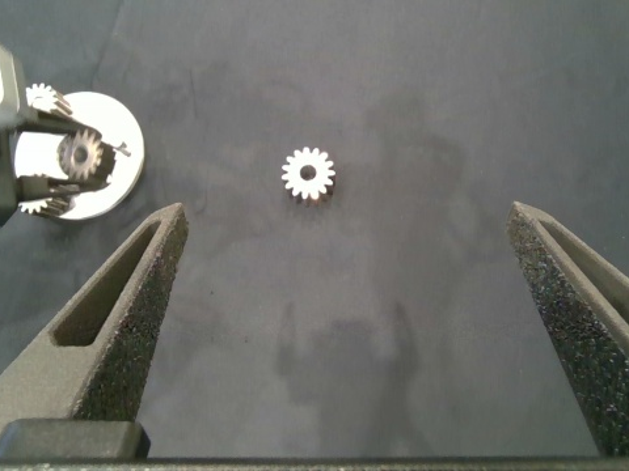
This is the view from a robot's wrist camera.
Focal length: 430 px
> So is point (157,177) further from the camera than 700 mm, would you say? True or false?
False.
> What's the depth of point (140,406) in this frame? No need to be exact. Use a full sentence.
The estimated depth of point (140,406) from the camera is 403 mm.
> Has point (253,217) got more than 660 mm of space between it and the camera? True or false?
False.
> What's the z-distance of point (530,377) from the camera? No need to be exact. Use a full sentence.
As far as I can tell, point (530,377) is 389 mm from the camera.
> what is distance between point (157,177) and point (256,225)
No need to be exact. Use a full sentence.
distance from point (157,177) to point (256,225) is roughly 117 mm
> Distance of point (389,445) from the lens? No need to be exact. Use a full sentence.
The camera depth at point (389,445) is 386 mm.
> need distance point (253,217) to point (389,445)
No need to be exact. Use a full sentence.
The vector from point (253,217) to point (389,445) has a length of 249 mm.
> How far is point (345,101) from me, looking through this camera? No need to be exact. Use a full sentence.
Point (345,101) lies at roughly 442 mm from the camera.
